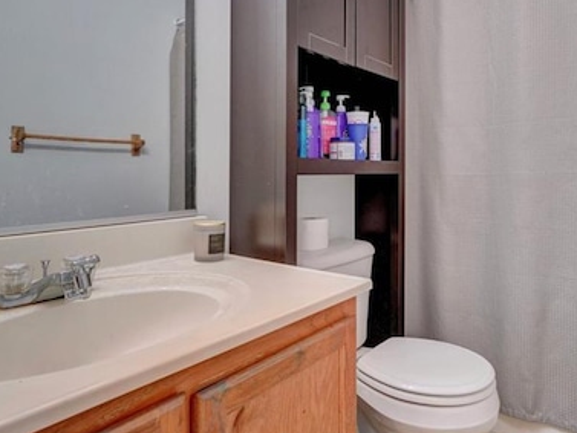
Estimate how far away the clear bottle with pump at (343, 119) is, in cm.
141.4
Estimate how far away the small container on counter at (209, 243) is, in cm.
104.8
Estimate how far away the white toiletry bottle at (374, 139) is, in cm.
149.3
